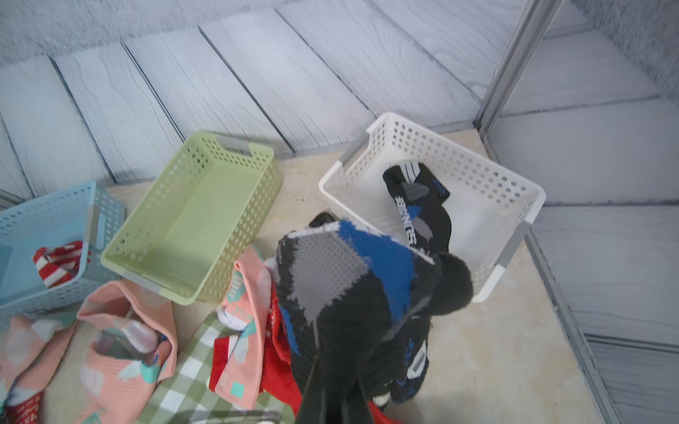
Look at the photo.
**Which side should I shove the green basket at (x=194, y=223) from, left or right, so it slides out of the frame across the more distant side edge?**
Left

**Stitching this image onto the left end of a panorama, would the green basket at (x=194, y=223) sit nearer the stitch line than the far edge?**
No

